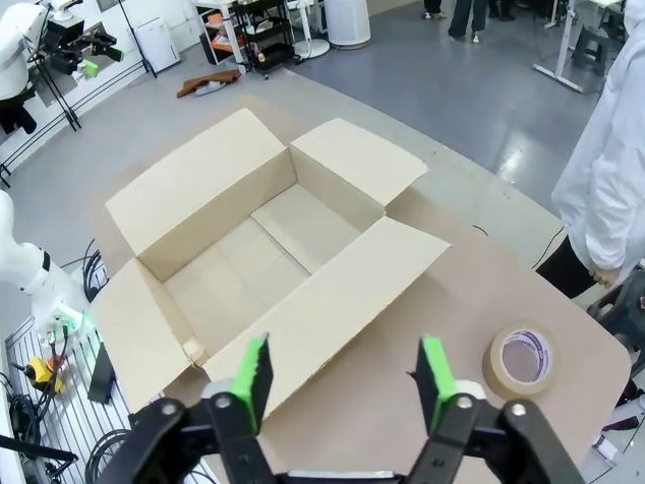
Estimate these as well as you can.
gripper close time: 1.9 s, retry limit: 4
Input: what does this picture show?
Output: A robot gripper's view of a table holding an open, empty cardboard box and a roll of tape, in a lab or workshop.
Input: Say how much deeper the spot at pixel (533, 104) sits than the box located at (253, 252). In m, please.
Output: 1.57
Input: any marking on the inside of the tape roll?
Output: Yes, the pale inner core has purple printing on it.
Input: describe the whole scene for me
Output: An empty open cardboard box sits on a tan table with a roll of tape to its right, and a black gripper with green-tipped fingers reaches in from the bottom edge. White robot arms and cabling are on the left, and a person in a white coat stands on the right. Behind the table is a grey workshop floor with a cart and other people's legs in view.
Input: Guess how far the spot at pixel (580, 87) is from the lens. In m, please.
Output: 2.28
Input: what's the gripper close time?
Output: 1.9 s
